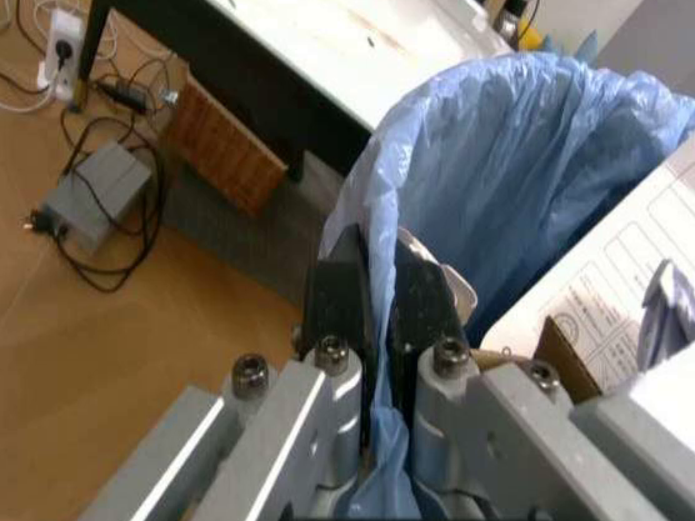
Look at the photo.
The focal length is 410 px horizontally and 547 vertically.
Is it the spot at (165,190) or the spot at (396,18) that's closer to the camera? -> The spot at (396,18)
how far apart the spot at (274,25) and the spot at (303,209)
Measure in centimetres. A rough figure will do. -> 102 centimetres
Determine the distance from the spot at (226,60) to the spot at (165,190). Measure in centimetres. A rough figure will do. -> 96 centimetres
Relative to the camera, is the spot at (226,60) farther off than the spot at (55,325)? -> No
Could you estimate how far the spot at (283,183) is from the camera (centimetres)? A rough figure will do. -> 129 centimetres
